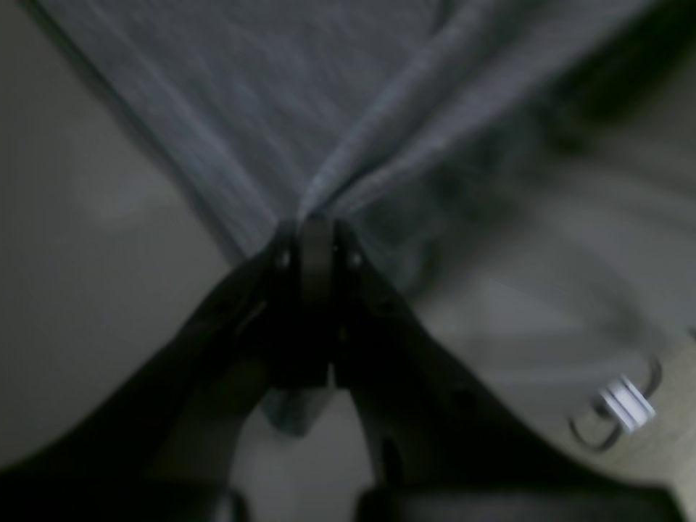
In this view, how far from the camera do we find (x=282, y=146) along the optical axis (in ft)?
0.532

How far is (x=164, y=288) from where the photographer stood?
6.77 inches

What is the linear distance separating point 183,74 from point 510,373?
191 mm

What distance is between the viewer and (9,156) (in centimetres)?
18.0

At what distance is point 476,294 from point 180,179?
0.136m

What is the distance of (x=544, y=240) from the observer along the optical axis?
0.161 m

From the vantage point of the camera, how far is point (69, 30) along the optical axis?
17.6 centimetres

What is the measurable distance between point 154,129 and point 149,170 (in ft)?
0.062

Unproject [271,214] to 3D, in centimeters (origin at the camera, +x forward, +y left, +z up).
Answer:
(16.0, 3.2, 1.9)

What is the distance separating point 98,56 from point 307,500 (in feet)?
0.732

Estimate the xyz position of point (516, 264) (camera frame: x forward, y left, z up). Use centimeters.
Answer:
(16.1, -6.5, -0.1)

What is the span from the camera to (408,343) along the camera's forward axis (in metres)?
0.073

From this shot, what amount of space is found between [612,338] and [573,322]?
0.051 feet

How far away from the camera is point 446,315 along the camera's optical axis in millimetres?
158

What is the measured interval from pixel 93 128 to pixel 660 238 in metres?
0.246

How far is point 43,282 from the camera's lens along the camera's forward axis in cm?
17.8

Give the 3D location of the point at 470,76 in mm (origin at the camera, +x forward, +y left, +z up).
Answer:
(155, -46, 70)

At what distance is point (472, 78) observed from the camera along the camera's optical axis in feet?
0.507
